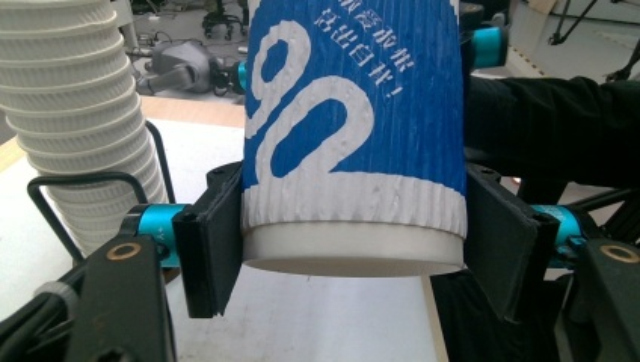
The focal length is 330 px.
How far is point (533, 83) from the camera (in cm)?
32.2
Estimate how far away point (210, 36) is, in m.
2.908
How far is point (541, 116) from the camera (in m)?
0.316
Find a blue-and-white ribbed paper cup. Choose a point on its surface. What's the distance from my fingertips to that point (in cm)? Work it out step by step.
Where the fingertips would meet: pixel (348, 202), depth ≈ 11.4 cm
Blue-and-white ribbed paper cup: pixel (353, 207), depth ≈ 7.3 cm
Forward = object depth − fingertip depth = 7.3 − 11.4 = -4.1 cm
Right of the fingertips ≈ -0.2 cm
Down from the fingertips ≈ -0.2 cm
Total distance = √(forward² + right² + down²) = √((-4.1)² + (-0.2)² + (-0.2)²) = 4.1 cm
